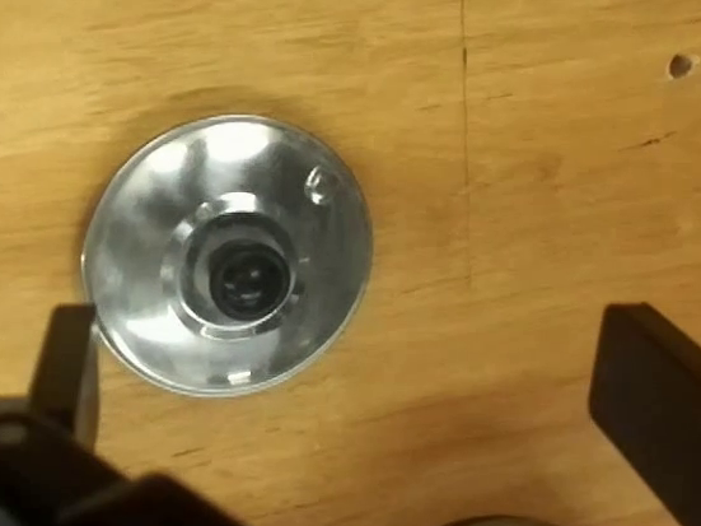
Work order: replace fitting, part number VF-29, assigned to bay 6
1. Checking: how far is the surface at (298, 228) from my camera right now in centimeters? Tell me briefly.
About 30.5 centimeters from the camera.
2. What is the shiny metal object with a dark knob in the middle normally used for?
Covering a pot or pan
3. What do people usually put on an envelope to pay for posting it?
A postage stamp
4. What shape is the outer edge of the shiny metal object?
Its outer edge is round.
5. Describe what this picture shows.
A shiny silver lid with a black knob rests on a wooden surface, with dark gripper fingers visible at the left and right edges.
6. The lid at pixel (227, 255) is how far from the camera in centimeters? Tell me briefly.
Approximately 29.9 centimeters.
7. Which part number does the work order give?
VF-29
